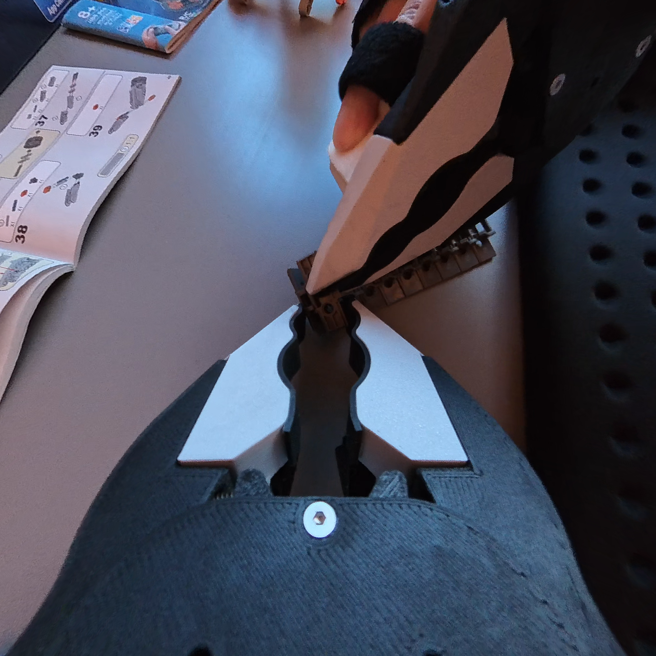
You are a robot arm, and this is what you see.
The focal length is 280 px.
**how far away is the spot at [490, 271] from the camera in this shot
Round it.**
about 16cm

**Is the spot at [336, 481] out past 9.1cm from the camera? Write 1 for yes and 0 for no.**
1

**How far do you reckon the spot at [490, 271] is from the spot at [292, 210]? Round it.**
about 13cm

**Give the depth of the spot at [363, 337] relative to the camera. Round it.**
about 10cm

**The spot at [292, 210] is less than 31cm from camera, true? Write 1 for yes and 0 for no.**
1

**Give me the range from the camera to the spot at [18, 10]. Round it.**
about 24cm

